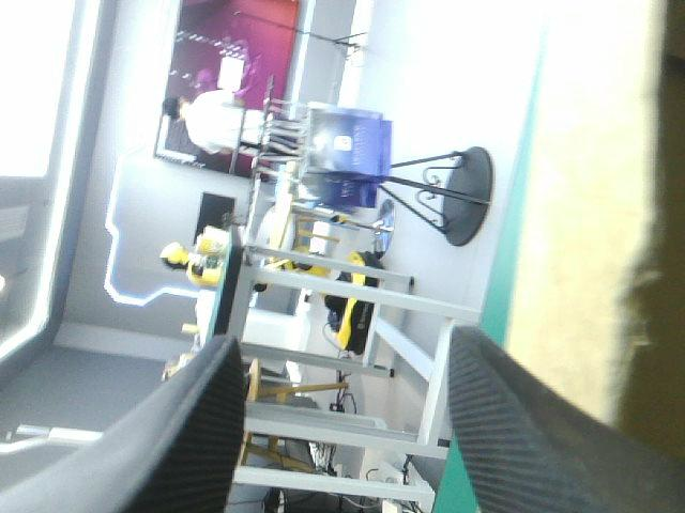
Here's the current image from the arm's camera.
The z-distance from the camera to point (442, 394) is 175.3 centimetres.
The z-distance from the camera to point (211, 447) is 9.6 centimetres.
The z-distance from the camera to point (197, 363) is 10.1 centimetres.
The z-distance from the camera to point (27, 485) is 6.6 centimetres.
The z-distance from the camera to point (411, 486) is 186.6 centimetres.
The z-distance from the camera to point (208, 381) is 9.4 centimetres.
